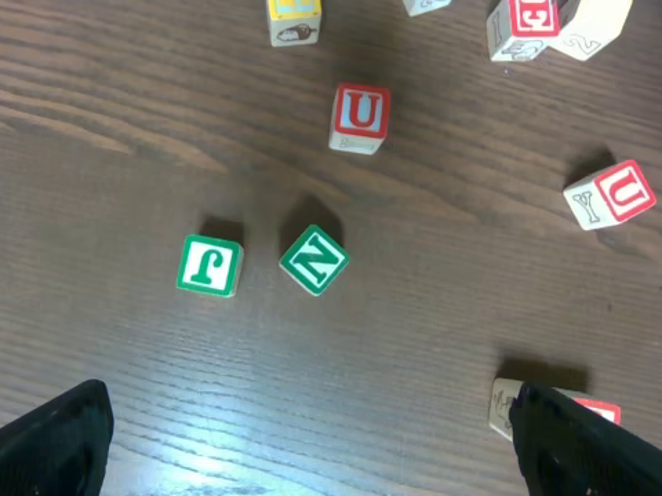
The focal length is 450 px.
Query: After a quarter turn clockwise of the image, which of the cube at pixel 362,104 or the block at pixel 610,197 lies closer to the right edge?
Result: The cube
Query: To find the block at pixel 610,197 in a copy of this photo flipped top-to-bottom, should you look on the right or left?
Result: Right
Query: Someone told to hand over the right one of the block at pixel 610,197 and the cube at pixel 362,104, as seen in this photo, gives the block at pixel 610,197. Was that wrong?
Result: No
